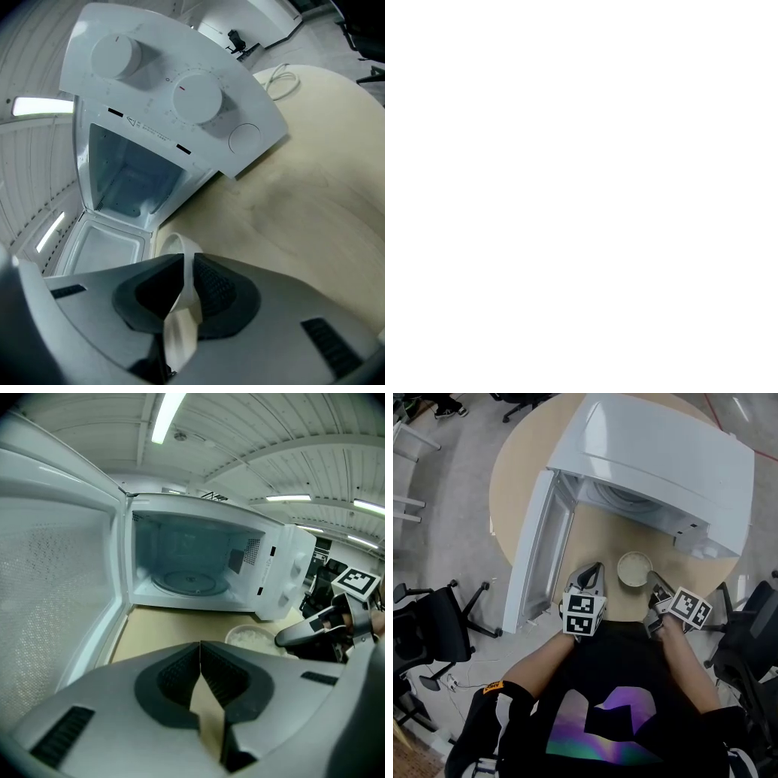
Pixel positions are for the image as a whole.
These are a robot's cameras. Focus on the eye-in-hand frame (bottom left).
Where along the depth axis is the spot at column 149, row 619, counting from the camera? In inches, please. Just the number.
9.8
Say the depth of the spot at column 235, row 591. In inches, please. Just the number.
12.8
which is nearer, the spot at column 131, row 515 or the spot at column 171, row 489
spot at column 131, row 515
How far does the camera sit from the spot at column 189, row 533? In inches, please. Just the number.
17.2
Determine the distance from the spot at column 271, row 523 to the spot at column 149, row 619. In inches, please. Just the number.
13.8
